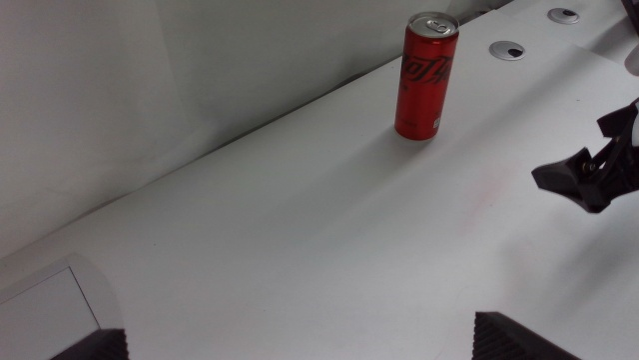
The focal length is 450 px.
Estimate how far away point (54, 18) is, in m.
0.34
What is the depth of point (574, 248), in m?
0.42
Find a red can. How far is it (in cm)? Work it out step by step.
Pixel: (433, 26)
Endpoints: (402, 71), (448, 80)
Span in the image = sqrt((448 - 402)^2 + (80 - 71)^2) = 47 px
Physical span ≈ 5.0 cm
Depth = focal length * physical span / span in the image = 450 * 5.0 / 47 = 47.9 cm
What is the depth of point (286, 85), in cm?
57.4
